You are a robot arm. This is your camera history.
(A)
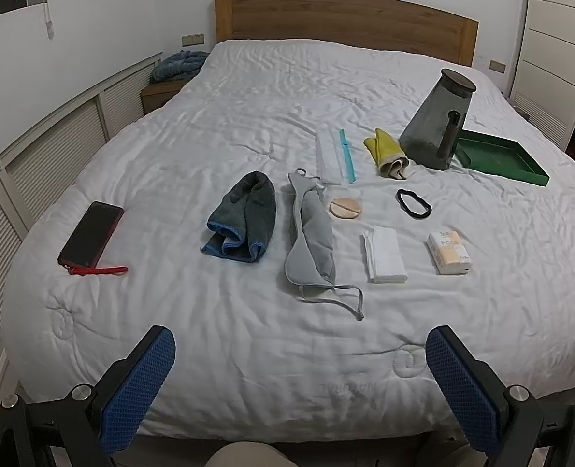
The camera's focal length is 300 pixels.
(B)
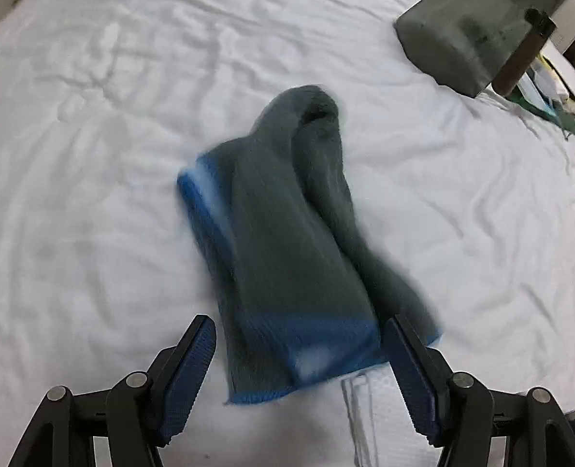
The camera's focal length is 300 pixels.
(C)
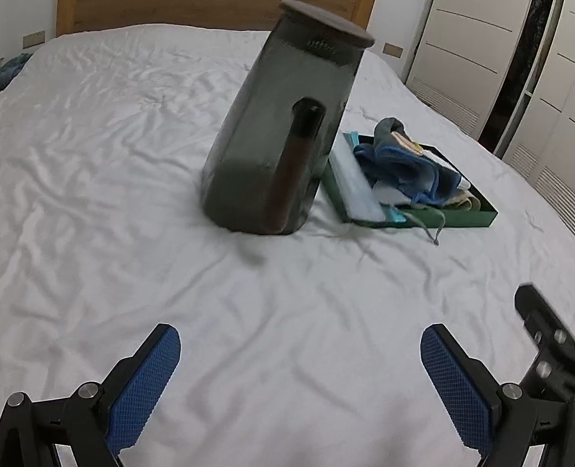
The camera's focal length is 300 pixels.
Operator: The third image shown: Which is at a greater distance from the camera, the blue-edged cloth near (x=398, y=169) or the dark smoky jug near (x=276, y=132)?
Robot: the blue-edged cloth
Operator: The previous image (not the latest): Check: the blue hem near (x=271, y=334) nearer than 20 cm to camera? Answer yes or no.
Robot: yes
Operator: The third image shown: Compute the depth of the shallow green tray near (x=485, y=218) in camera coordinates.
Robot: 41.2 cm
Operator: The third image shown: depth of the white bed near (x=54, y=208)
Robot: 26.8 cm
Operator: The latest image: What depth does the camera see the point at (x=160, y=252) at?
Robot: 26.1 cm
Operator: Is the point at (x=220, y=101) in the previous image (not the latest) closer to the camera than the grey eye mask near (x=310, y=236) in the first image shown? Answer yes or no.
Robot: yes
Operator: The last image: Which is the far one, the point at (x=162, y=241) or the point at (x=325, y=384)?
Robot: the point at (x=162, y=241)
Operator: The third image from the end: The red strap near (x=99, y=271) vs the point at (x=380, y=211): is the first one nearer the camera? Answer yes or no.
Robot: yes
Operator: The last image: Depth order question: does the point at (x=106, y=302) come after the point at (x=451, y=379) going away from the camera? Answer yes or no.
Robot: yes
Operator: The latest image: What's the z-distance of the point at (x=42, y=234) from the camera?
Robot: 23.9 cm
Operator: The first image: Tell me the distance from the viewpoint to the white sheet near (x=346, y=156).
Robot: 64.4 cm
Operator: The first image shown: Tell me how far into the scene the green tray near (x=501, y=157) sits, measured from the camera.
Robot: 71.0 cm
